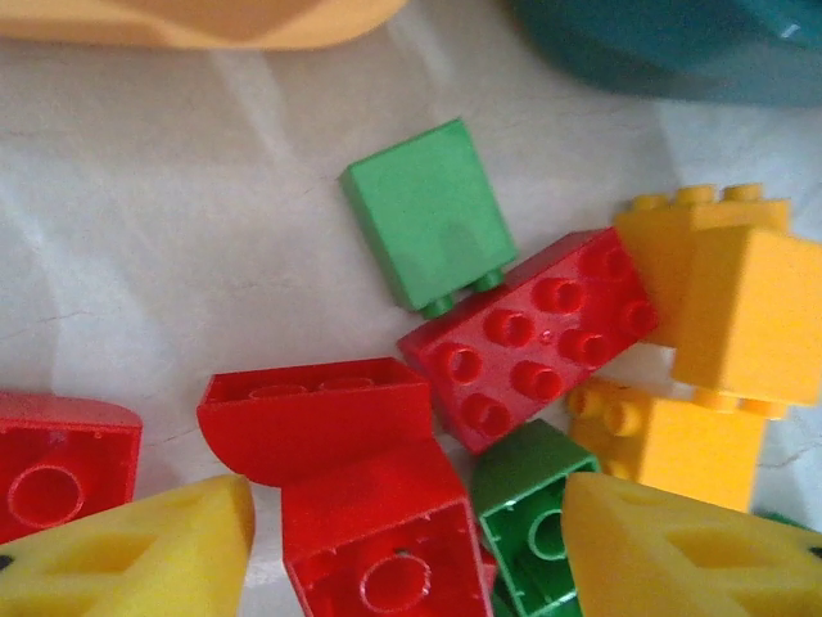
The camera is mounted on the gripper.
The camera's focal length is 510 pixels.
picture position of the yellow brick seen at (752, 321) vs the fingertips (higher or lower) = Higher.
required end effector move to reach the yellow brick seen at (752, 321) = 7.7 centimeters right, 2.1 centimeters up, 3.1 centimeters forward.
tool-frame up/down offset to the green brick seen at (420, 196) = 4.4 centimeters up.
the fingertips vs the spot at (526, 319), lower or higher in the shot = Lower.
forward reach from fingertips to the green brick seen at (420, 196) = 5.4 centimeters.
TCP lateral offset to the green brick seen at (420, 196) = 0.3 centimeters right.
